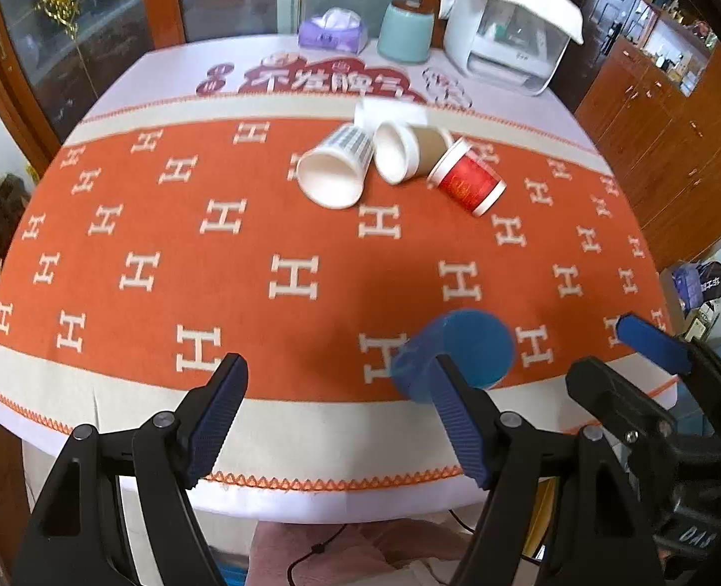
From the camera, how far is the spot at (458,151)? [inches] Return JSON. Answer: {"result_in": 12.5}
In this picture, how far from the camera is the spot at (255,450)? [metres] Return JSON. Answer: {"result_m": 0.234}
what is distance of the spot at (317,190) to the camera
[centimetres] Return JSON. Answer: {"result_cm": 33.1}
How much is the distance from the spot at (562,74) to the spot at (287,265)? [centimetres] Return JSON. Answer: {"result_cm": 374.5}
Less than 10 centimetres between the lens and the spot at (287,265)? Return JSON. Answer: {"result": false}
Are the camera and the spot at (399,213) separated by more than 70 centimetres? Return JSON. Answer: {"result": false}
